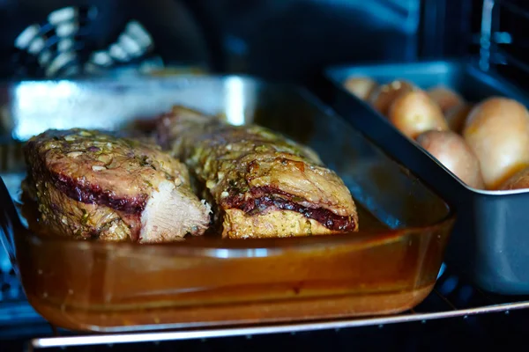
For this image, determine the depth of the roasted meat at pixel <258, 179>. Round it. Don't use digits. seventy-six centimetres
I'm curious how wide the roasted meat at pixel <258, 179> is. Round it. Don't use digits. eight centimetres
Say the depth of the potato at pixel <453, 155>. Round it. Don't use digits. eighty-four centimetres
